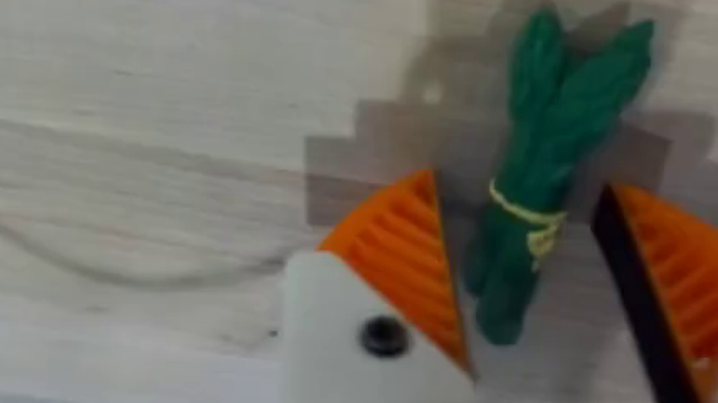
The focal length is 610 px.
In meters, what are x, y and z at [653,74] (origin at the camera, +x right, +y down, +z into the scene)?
(0.082, -0.036, 0.171)

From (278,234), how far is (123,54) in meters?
0.07

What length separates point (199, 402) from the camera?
0.24m

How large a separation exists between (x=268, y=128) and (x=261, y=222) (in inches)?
1.31

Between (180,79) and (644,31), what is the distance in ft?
0.42

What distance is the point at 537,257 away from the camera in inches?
7.71

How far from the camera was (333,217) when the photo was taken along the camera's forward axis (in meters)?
0.20

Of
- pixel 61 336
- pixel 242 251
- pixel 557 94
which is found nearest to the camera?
pixel 557 94

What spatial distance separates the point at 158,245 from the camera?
0.683ft

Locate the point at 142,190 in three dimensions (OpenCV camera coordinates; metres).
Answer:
(-0.070, -0.003, 0.199)

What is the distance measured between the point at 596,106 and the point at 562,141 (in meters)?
0.01

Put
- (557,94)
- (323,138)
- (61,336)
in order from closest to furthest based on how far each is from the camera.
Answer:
(557,94) → (323,138) → (61,336)

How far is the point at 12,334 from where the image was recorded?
23.0cm

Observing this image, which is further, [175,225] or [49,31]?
[175,225]

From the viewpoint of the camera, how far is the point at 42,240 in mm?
209

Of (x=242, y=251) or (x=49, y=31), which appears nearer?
(x=49, y=31)

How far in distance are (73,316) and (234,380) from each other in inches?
2.52

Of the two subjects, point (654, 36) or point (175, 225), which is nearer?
point (654, 36)

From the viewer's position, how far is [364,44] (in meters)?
0.17

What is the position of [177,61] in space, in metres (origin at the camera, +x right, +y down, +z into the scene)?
(-0.052, -0.041, 0.178)

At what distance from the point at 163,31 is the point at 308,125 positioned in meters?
0.05

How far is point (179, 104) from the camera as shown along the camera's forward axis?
18.4cm

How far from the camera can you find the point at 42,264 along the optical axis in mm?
214
